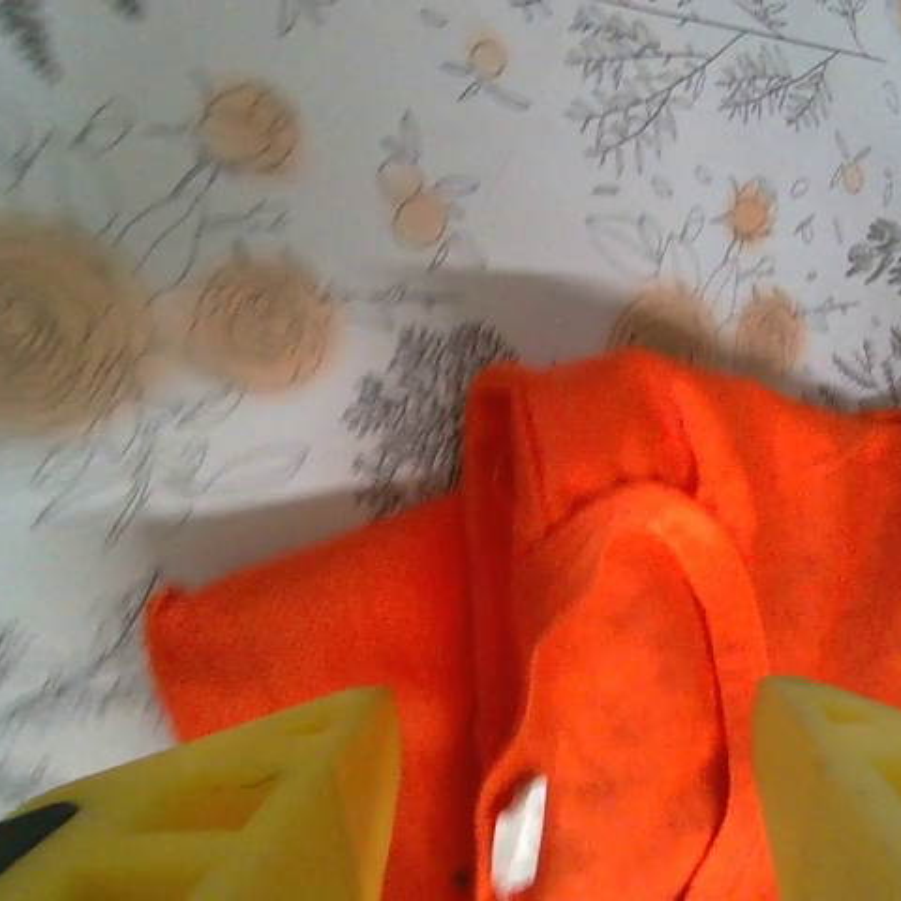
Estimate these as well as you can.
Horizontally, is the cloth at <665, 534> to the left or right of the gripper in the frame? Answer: Right.
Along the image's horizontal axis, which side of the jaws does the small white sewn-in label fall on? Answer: Left.
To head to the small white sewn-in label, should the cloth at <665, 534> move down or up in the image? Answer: Down.
